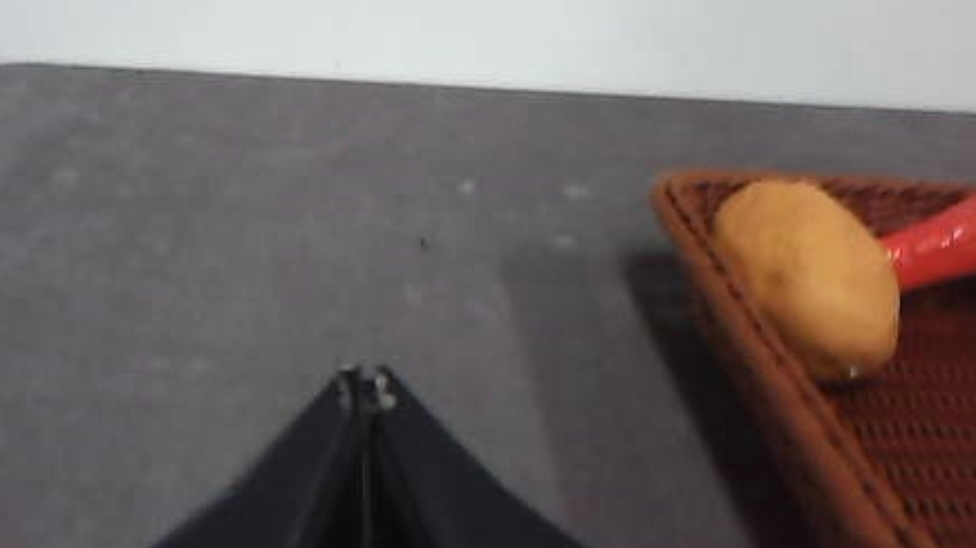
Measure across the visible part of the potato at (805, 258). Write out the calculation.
True span ≈ 8.8 cm
Opposite edges: (747, 186), (887, 360)
Span in pixels = √((887 - 747)² + (360 - 186)²) = 223 px
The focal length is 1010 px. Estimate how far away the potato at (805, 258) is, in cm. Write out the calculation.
Distance from the camera = focal length · true span / span in pixels = 1010 · 8.8 / 223 = 39.9 cm
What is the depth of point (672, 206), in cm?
44.4
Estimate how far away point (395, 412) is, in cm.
11.5
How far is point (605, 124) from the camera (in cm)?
71.9
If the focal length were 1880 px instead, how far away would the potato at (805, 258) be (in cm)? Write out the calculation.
Distance from the camera = focal length · true span / span in pixels = 1880 · 8.8 / 223 = 74.2 cm
